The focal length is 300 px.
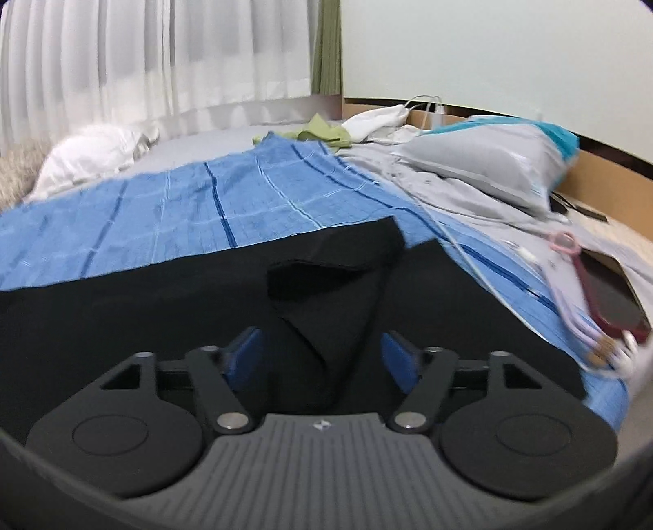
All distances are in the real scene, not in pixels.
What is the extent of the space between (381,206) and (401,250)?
0.121 meters

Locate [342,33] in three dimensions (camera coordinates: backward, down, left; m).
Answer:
(-1.239, -1.142, -0.093)

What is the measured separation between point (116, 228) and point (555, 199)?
76.7 centimetres

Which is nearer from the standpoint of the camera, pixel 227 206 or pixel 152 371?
pixel 152 371

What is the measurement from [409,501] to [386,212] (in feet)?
1.157

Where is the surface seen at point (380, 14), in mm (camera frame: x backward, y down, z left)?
(-913, -973, -226)

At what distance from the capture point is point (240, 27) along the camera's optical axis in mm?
1208

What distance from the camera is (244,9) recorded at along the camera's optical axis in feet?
3.790

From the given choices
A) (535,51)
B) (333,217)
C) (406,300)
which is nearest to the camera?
(406,300)

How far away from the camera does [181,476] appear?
1.50 inches

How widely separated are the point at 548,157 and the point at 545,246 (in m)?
0.191

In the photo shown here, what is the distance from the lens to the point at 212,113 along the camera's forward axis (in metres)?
1.454

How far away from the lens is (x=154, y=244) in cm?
34.6

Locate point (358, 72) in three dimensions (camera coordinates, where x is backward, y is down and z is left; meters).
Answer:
(-1.211, -0.856, -0.157)

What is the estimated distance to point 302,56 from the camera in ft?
4.571

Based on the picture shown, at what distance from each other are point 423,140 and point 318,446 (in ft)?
1.909

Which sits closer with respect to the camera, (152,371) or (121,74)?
(152,371)

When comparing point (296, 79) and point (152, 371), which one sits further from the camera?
point (296, 79)

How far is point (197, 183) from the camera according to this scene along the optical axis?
53.5 centimetres

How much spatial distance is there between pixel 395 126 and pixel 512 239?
71.0cm

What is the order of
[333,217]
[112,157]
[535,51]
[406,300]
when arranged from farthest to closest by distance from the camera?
[112,157], [535,51], [333,217], [406,300]

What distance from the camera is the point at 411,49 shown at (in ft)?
2.742

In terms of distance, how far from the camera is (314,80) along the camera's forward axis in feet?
4.831
